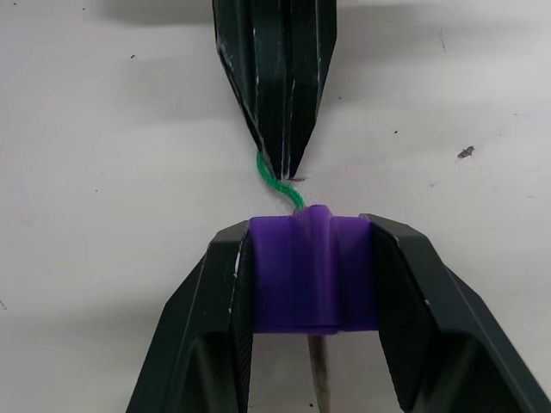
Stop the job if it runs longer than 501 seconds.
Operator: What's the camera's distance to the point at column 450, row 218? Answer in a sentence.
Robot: The image puts the point at column 450, row 218 at a depth of 10.9 centimeters.
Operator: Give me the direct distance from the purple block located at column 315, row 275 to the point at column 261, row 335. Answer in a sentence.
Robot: The distance separating the purple block located at column 315, row 275 and the point at column 261, row 335 is roughly 2.7 centimeters.
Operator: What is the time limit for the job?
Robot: 501 seconds
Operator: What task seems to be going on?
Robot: Gripping a purple object
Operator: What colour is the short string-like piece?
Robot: The short string-like piece is green.
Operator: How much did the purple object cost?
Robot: The photo can't show what it cost.
